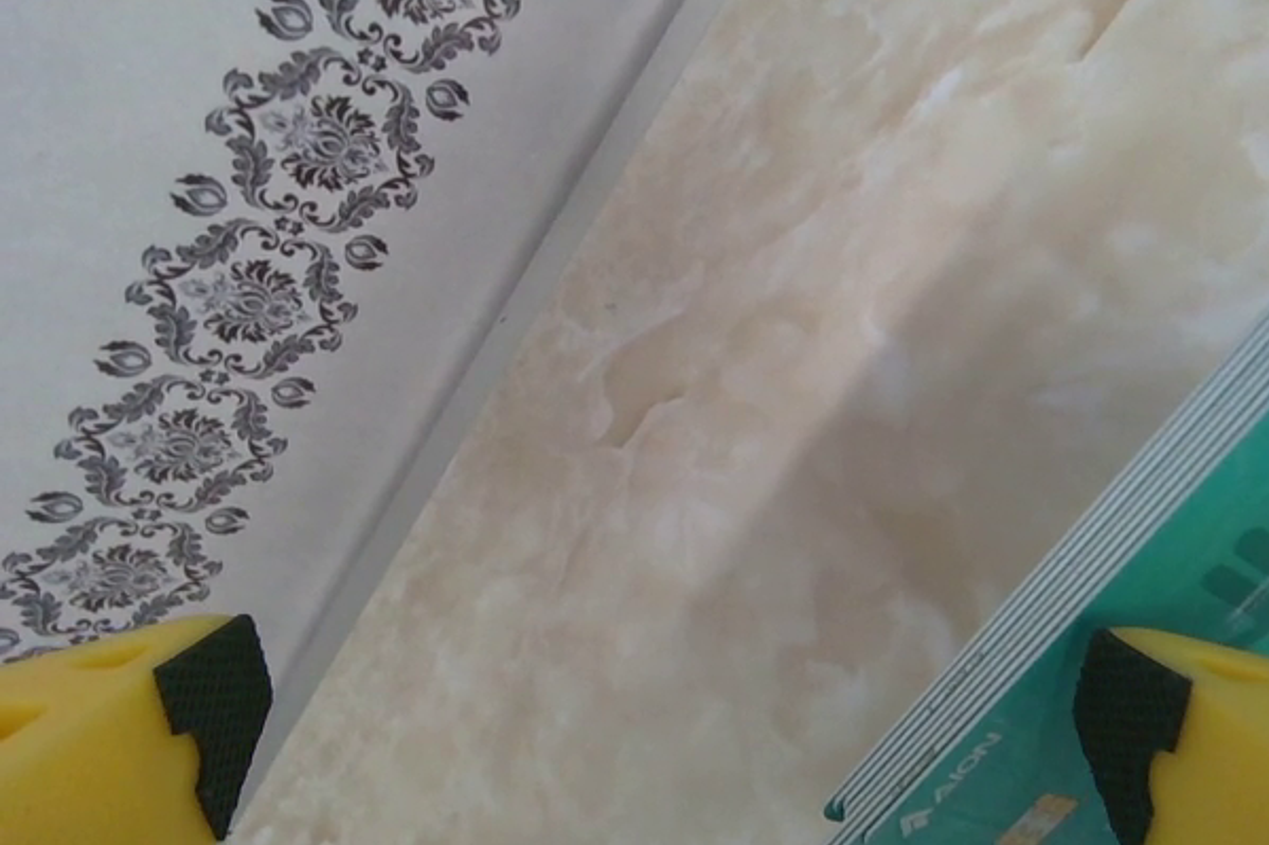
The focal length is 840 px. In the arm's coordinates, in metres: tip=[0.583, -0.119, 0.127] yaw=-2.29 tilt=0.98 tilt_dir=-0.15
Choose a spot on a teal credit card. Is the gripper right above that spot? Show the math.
Teal credit card: at (1250, 560)
Spot straight below the gripper: (991, 655)
Error right in the picture ~ 0.053 m
Error up in the picture ~ 0.012 m
Picture right, in the arm's axes = (cos(yaw), sin(yaw)) = (cos(-2.29), sin(-2.29)) = (-0.659, -0.752)
Picture up, in the arm's axes = (-sin(yaw), cos(yaw)) = (0.752, -0.659)
Move = error right * picture right + error up * picture up = 0.053 * (-0.659, -0.752) + 0.012 * (0.752, -0.659) = (-0.026, -0.048) m
Target = tip + move = (0.583, -0.119) + (-0.026, -0.048) = (0.557, -0.167) m
Distance to move = sqrt((-0.026)**2 + (-0.048)**2) = 0.055 m
Lined up (within 0.02 m)? 0.055 >= 0.02, so no
